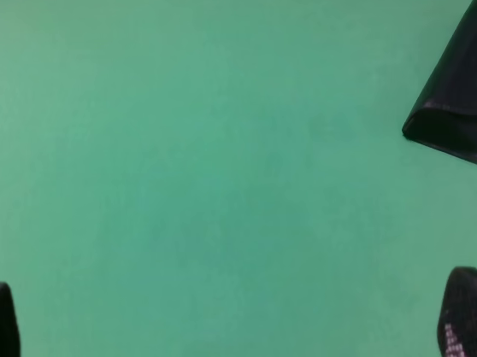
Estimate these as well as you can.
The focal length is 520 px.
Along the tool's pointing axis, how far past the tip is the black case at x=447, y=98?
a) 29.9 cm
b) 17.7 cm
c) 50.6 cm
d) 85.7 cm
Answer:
a) 29.9 cm
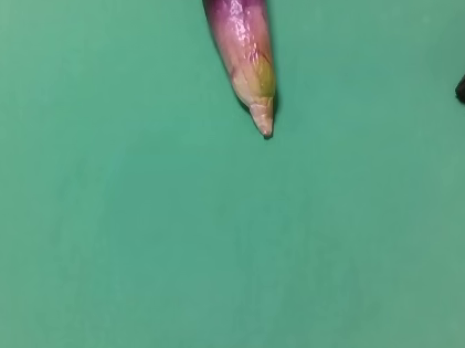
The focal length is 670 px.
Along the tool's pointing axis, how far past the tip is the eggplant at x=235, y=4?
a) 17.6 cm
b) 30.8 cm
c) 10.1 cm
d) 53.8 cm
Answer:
b) 30.8 cm
